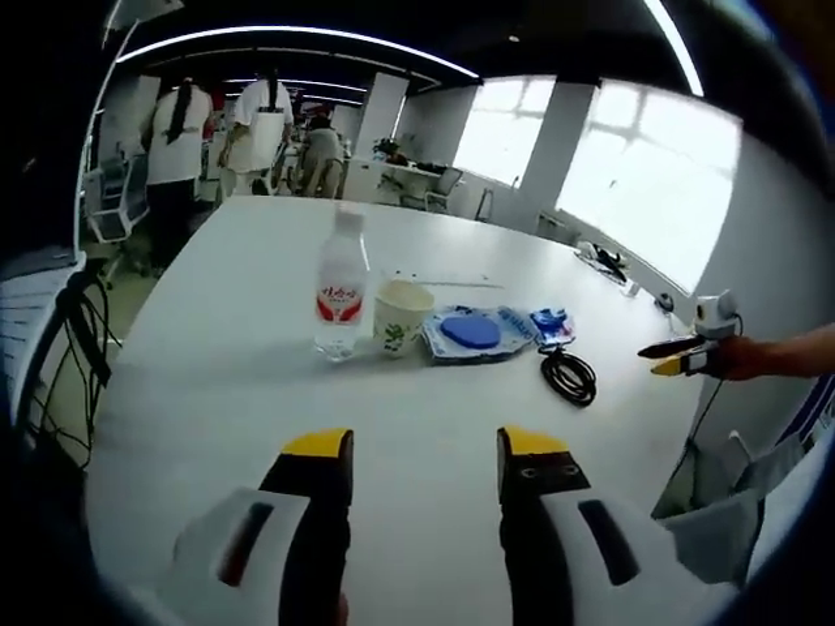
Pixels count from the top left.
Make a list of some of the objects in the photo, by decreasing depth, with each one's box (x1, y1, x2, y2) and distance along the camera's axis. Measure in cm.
office chair: [401, 167, 463, 214], 317.6 cm
small blue packet: [530, 308, 575, 348], 52.0 cm
black coiled cable: [539, 348, 596, 407], 41.6 cm
blue wet wipes pack: [423, 306, 538, 364], 40.6 cm
paper cup: [373, 280, 434, 357], 29.9 cm
clear plastic water bottle: [314, 205, 369, 361], 25.1 cm

